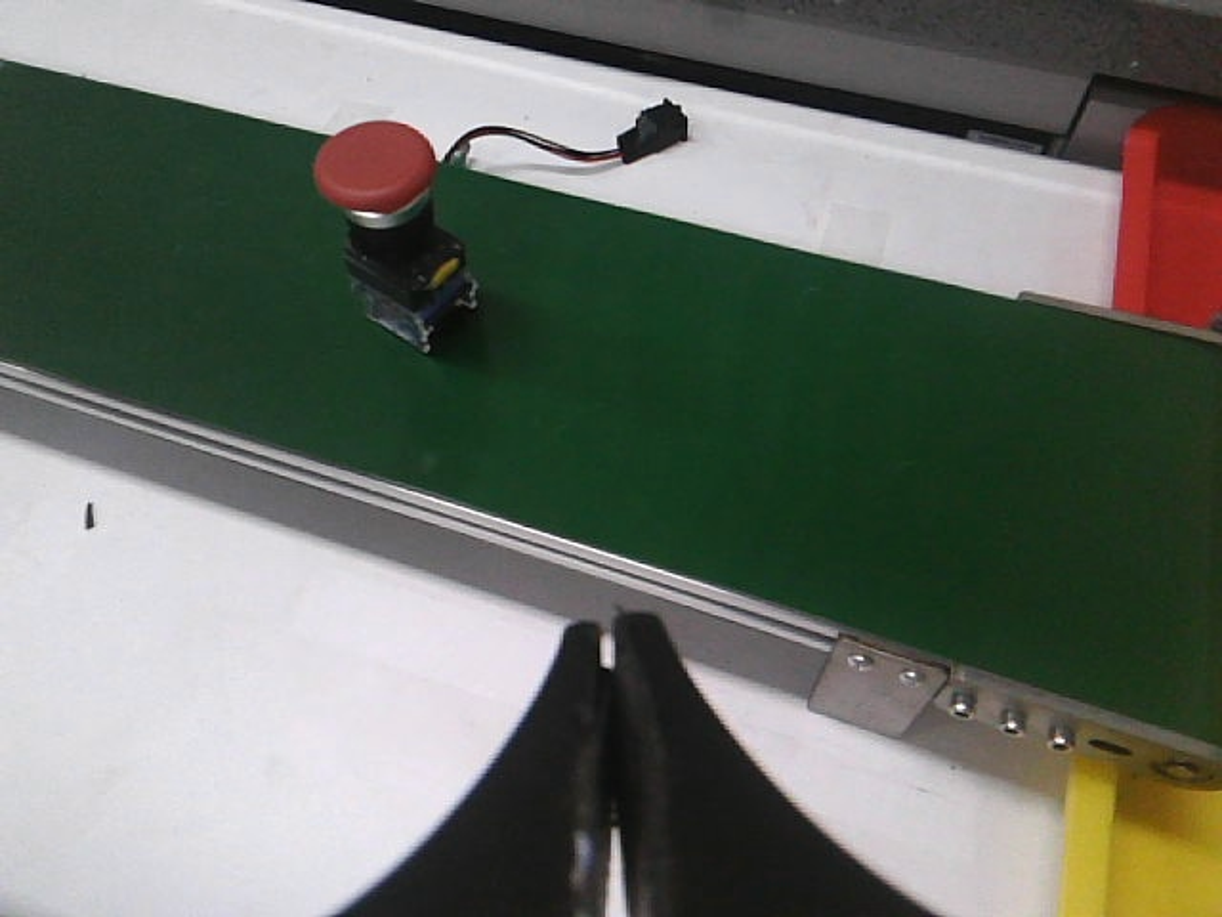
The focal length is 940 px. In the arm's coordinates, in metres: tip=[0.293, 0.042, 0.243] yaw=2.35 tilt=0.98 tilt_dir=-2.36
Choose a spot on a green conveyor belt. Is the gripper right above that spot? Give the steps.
Green conveyor belt: pixel (965, 476)
Spot straight below the gripper: (636, 914)
Offset right in the image ~ 0.113 m
Offset up in the image ~ 0.129 m
Image right, in the arm's axes = (cos(yaw), sin(yaw)) = (cos(2.35), sin(2.35)) = (-0.703, 0.711)
Image up, in the arm's axes = (-sin(yaw), cos(yaw)) = (-0.711, -0.703)
Move = offset right * image right + offset up * image up = 0.113 * (-0.703, 0.711) + 0.129 * (-0.711, -0.703) = (-0.171, -0.010) m
Goal = tip + move = (0.293, 0.042) + (-0.171, -0.010) = (0.122, 0.032) m
Length of the move = sqrt((-0.171)**2 + (-0.010)**2) = 0.171 m
Lined up (within 0.02 m)? 0.171 >= 0.02, so no
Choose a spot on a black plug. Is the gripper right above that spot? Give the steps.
Black plug: pixel (659, 128)
Spot straight below the gripper: (636, 914)
Offset right in the image ~ 0.022 m
Offset up in the image ~ 0.377 m
Image right, in the arm's axes = (cos(yaw), sin(yaw)) = (cos(2.35), sin(2.35)) = (-0.703, 0.711)
Image up, in the arm's axes = (-sin(yaw), cos(yaw)) = (-0.711, -0.703)
Move = offset right * image right + offset up * image up = 0.022 * (-0.703, 0.711) + 0.377 * (-0.711, -0.703) = (-0.284, -0.249) m
Goal = tip + move = (0.293, 0.042) + (-0.284, -0.249) = (0.009, -0.207) m
Length of the move = sqrt((-0.284)**2 + (-0.249)**2) = 0.378 m
Lined up (within 0.02 m)? 0.378 >= 0.02, so no
